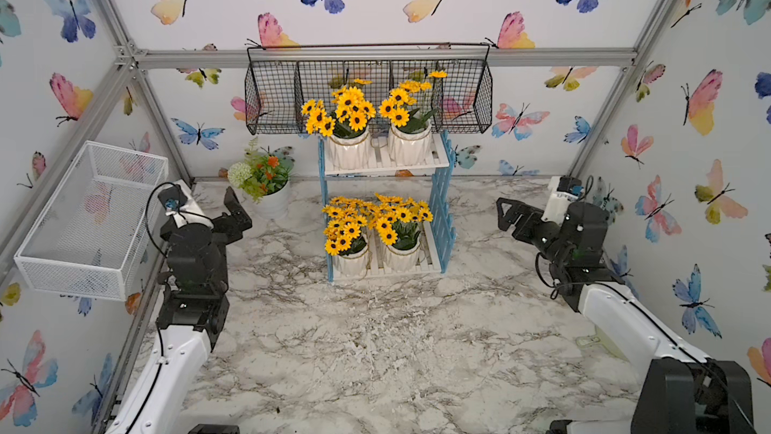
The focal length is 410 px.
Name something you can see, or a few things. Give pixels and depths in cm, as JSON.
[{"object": "blue white wooden shelf", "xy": [423, 184], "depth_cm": 122.3}]
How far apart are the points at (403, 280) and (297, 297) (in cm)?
26.5
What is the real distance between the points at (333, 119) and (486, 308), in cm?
56.7
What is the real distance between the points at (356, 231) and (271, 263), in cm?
29.7
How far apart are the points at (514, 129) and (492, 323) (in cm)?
55.3
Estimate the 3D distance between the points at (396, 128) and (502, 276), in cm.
47.6
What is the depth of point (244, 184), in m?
1.03
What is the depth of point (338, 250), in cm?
85.1
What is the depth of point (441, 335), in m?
0.93
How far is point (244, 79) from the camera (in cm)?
90.2
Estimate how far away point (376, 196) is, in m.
0.97
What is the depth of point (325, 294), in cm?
98.8
